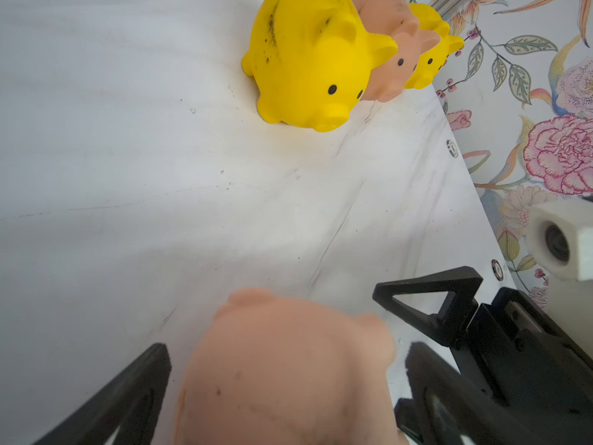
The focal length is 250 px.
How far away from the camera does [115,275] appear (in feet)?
0.457

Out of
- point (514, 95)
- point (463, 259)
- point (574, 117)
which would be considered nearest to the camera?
point (463, 259)

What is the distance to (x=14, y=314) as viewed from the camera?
0.371 ft

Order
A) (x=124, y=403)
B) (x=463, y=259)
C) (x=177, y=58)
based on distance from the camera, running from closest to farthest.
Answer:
1. (x=124, y=403)
2. (x=177, y=58)
3. (x=463, y=259)

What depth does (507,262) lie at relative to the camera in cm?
61.2

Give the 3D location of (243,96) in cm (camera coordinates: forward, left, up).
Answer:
(23.3, 5.0, 11.2)

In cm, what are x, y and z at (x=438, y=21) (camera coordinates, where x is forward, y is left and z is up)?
(34.7, -19.7, 26.2)

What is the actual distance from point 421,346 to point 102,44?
25.2 cm

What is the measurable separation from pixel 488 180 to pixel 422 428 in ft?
2.272

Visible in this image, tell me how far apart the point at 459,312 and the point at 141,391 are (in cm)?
20.1

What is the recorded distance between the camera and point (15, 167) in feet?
0.410

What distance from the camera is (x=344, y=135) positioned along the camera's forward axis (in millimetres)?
319

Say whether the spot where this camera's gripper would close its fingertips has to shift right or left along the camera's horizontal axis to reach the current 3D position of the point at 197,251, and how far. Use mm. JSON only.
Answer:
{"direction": "left", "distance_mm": 66}

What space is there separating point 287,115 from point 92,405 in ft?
0.683

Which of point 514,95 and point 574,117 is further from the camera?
point 514,95

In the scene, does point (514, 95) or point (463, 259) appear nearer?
point (463, 259)

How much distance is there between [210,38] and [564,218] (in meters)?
0.282

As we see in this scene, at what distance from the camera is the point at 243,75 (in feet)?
0.789

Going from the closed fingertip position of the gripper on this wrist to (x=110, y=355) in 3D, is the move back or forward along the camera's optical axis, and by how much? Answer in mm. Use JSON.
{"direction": "forward", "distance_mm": 34}

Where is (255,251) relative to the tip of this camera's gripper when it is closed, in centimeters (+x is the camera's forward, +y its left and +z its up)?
(10.0, 3.0, 2.7)

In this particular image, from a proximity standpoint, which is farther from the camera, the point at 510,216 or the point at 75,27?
the point at 510,216

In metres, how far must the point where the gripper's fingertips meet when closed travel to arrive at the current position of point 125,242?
0.117

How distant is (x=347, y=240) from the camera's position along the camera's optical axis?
267mm

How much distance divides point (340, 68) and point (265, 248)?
0.141 m

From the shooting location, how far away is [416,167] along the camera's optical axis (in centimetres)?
42.1

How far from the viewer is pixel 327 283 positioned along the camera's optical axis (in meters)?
0.233

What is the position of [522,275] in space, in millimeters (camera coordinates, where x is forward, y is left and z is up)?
(598, -524, -116)
